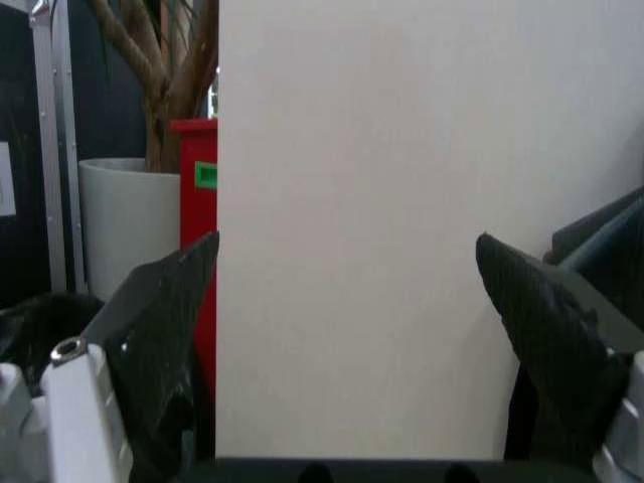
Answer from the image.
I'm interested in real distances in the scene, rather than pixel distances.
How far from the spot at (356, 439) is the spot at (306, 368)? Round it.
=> 0.11 m.
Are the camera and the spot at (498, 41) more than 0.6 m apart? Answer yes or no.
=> No.
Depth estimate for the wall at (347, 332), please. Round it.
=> 0.49 m.
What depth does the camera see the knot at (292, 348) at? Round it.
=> Not in this picture.
